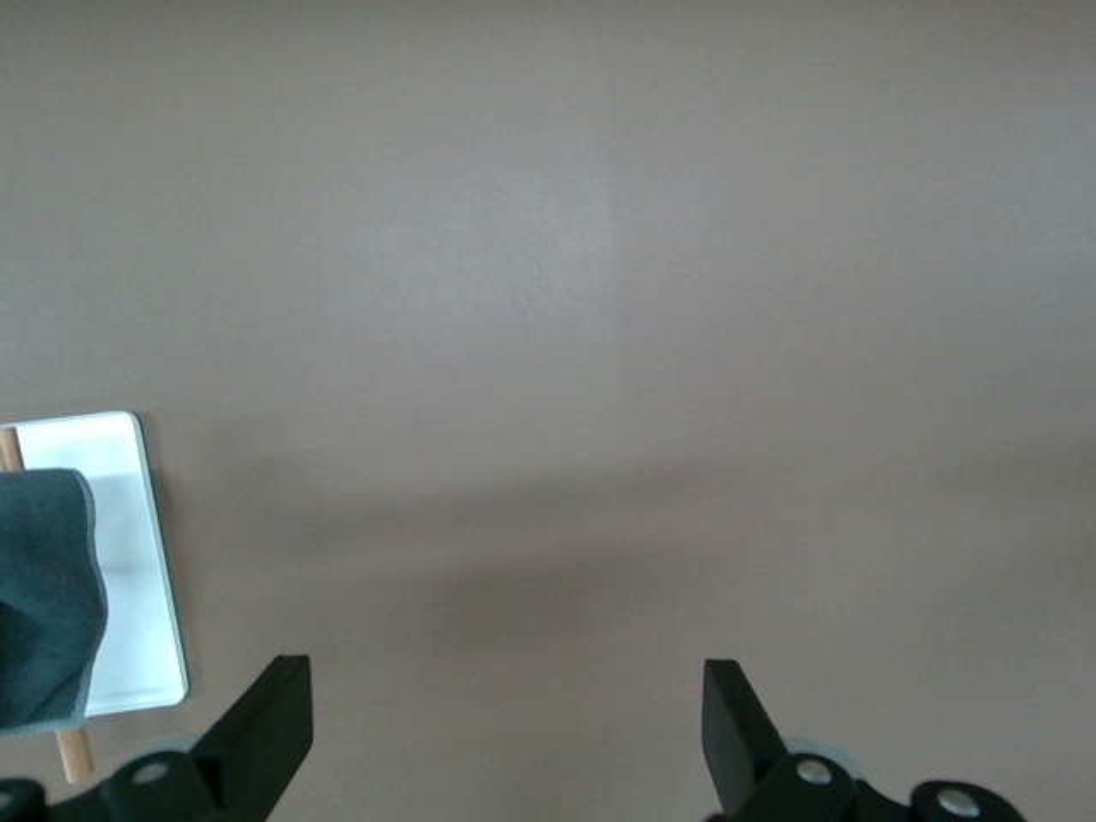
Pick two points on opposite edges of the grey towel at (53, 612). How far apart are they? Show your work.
True size ≈ 16.5 cm
Endpoints: (53, 470), (53, 728)
Size in pixels = 728 - 470 = 258 px
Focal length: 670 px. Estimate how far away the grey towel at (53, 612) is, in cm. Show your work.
Distance = focal length · true size / size in pixels = 670 · 16.5 / 258 = 42.8 cm
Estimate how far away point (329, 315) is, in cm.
51.5
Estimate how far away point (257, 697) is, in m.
0.127
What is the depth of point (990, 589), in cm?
56.1
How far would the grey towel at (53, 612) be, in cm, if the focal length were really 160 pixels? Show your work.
Distance = focal length · true size / size in pixels = 160 · 16.5 / 258 = 10.2 cm
